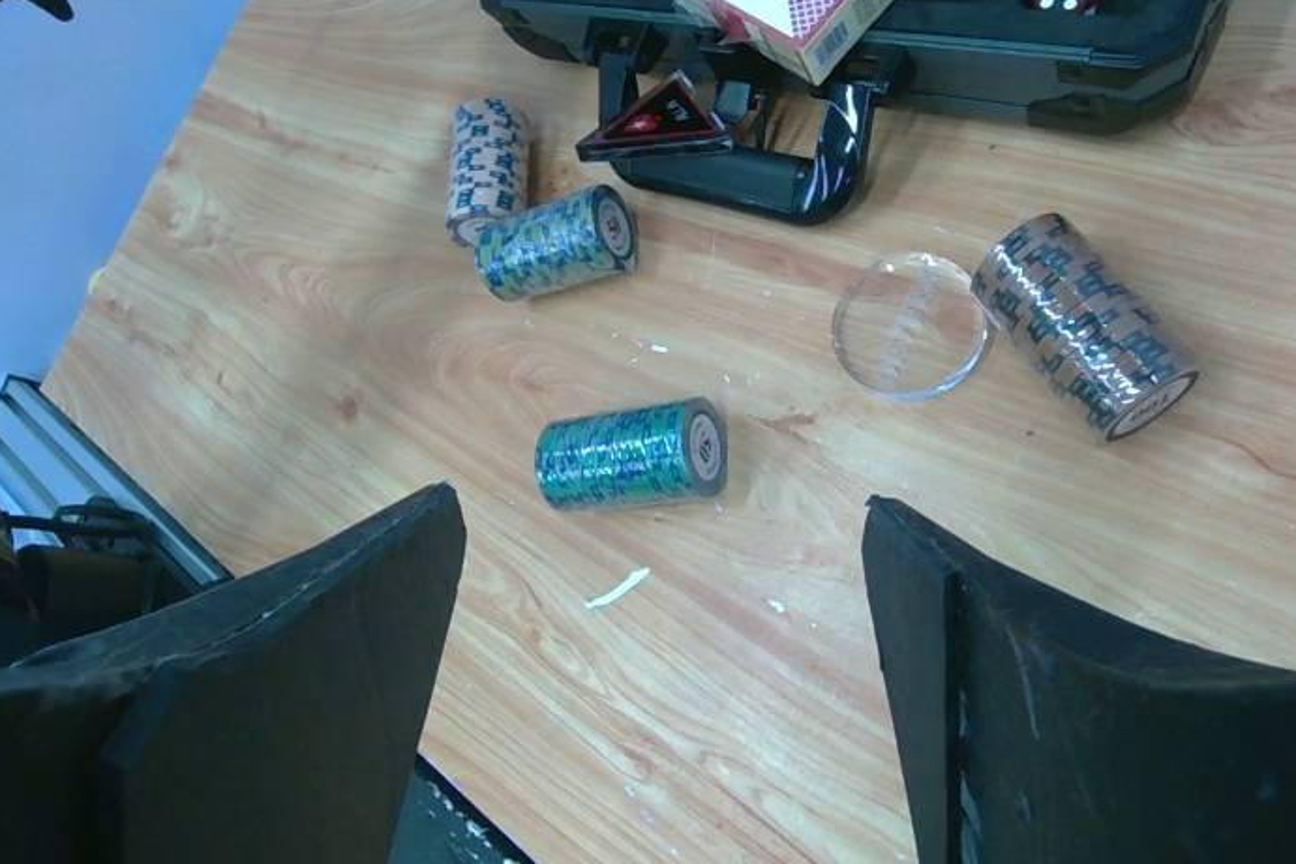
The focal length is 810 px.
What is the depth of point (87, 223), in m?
0.644
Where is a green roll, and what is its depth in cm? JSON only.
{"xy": [642, 456], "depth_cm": 30.3}
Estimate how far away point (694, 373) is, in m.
0.350
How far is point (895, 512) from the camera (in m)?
0.127
